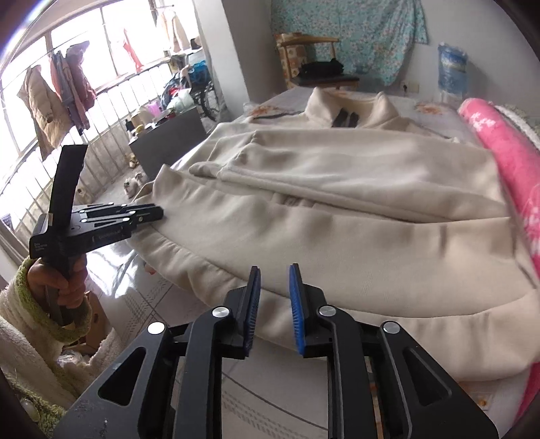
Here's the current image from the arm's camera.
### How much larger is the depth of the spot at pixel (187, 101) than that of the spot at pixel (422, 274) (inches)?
~44.3 inches

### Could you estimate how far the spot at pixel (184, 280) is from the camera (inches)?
~5.9 inches

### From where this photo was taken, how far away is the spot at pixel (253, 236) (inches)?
~7.1 inches

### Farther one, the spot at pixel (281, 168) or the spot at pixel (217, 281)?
the spot at pixel (281, 168)

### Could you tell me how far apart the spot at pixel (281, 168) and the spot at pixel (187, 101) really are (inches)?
~57.5 inches

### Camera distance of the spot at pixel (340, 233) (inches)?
~6.6 inches

